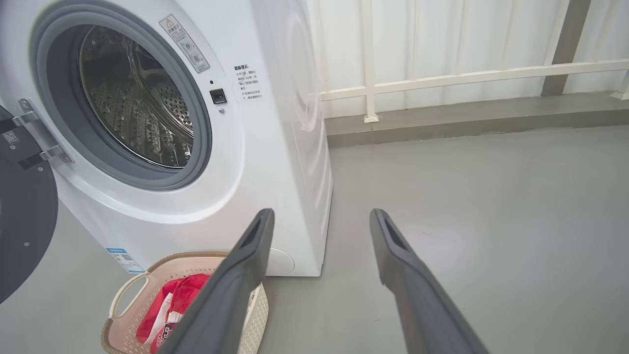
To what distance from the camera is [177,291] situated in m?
0.490

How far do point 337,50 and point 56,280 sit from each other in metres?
1.552

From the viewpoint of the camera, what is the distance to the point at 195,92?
0.399 metres

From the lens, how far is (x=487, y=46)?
3.679ft

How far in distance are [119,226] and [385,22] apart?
1.357 meters

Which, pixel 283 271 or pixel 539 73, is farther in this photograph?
pixel 539 73

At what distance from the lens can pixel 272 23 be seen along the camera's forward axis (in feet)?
1.205

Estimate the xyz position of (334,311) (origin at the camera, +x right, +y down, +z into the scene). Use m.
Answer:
(0.053, 0.275, 0.568)

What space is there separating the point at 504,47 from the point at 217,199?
57.27 inches

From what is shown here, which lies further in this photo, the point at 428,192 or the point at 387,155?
the point at 387,155

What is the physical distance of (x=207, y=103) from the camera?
0.408 meters

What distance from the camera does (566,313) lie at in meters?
0.463

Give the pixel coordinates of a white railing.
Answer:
(443,78)

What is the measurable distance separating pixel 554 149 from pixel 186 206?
4.431ft

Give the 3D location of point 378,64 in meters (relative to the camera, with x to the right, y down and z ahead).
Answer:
(0.341, -0.681, 1.250)

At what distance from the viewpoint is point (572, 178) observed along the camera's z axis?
0.781 meters

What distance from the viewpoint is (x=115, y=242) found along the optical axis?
66.0cm

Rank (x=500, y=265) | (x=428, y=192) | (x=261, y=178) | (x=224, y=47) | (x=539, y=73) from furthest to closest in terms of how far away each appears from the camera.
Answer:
(x=539, y=73)
(x=428, y=192)
(x=500, y=265)
(x=261, y=178)
(x=224, y=47)
